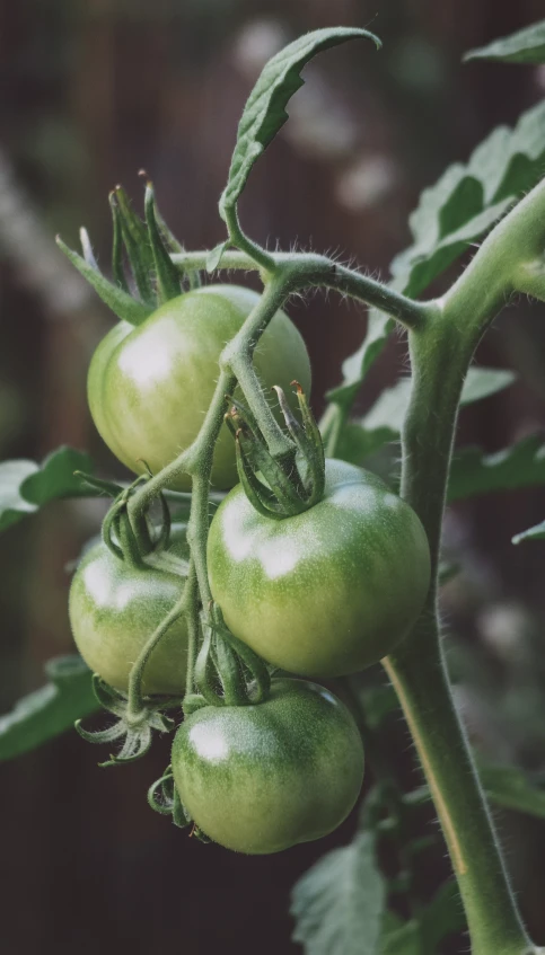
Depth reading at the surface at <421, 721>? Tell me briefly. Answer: Around 48.4 cm.
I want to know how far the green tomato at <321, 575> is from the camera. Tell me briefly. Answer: Estimated at 38.2 cm.
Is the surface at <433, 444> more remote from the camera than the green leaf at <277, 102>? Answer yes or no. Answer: Yes.
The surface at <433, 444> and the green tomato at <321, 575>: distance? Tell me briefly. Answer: Best guess: 10.2 cm.
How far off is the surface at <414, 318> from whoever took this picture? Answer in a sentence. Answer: It's roughly 45.5 cm from the lens.
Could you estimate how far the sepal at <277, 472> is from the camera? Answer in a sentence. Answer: It's 38.9 cm away.
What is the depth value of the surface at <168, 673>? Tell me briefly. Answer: Approximately 43.7 cm.
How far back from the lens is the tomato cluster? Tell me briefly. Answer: 38.9 cm from the camera.
